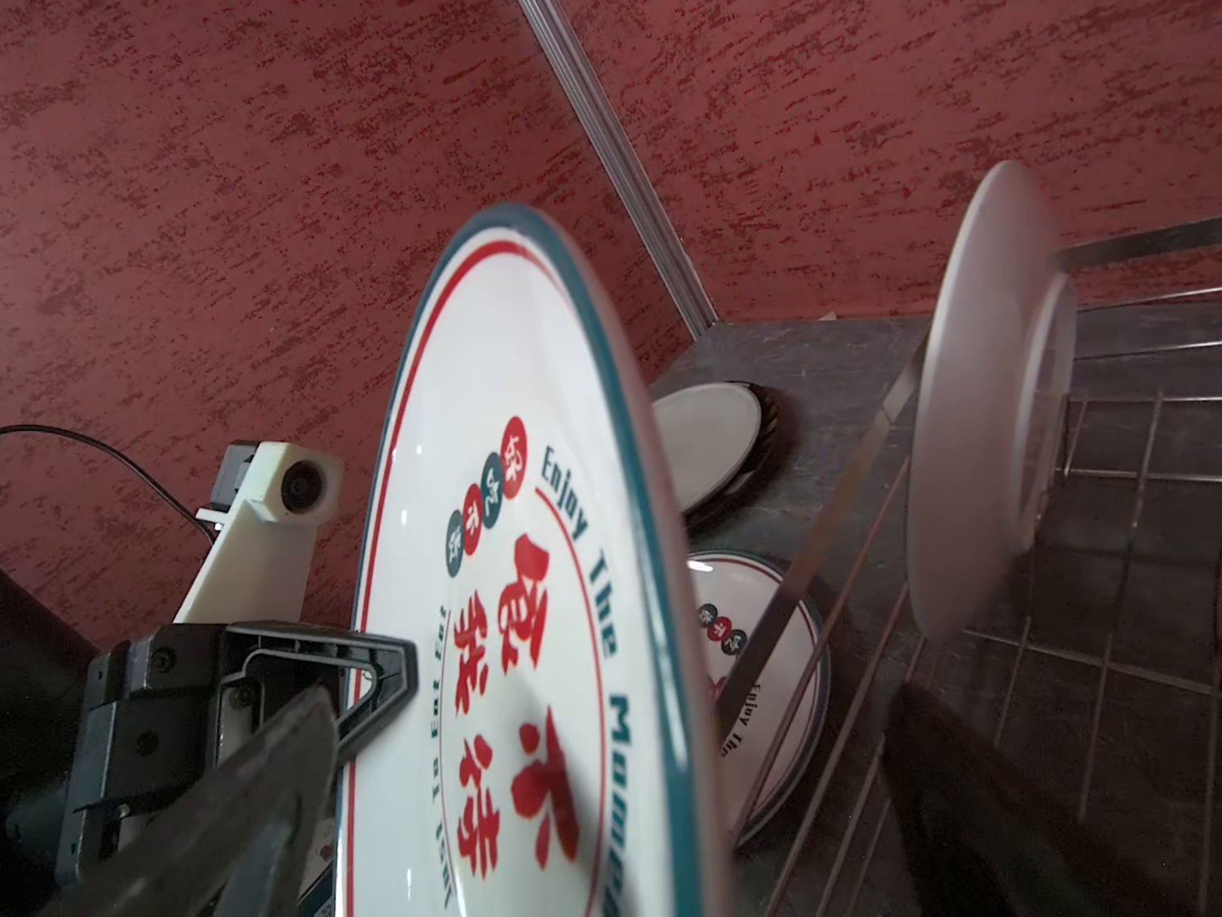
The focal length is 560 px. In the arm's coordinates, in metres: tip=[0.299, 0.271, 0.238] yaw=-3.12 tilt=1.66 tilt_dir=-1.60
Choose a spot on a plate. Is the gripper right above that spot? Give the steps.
Plate: at (997, 362)
Where the gripper would land: (595, 723)
Gap right in the image ≈ 0.132 m
Gap up in the image ≈ 0.114 m
Image right, in the arm's axes = (cos(yaw), sin(yaw)) = (cos(-3.12), sin(-3.12)) = (-1.000, -0.022)
Image up, in the arm's axes = (-sin(yaw), cos(yaw)) = (0.022, -1.000)
Move = gap right × image right + gap up × image up = 0.132 × (-1.000, -0.022) + 0.114 × (0.022, -1.000) = (-0.129, -0.117) m
Target = tip + move = (0.299, 0.271) + (-0.129, -0.117) = (0.170, 0.154) m
Distance to move = √((-0.129)² + (-0.117)²) = 0.174 m
Lined up (within 0.02 m)? 0.174 ≥ 0.02, so no
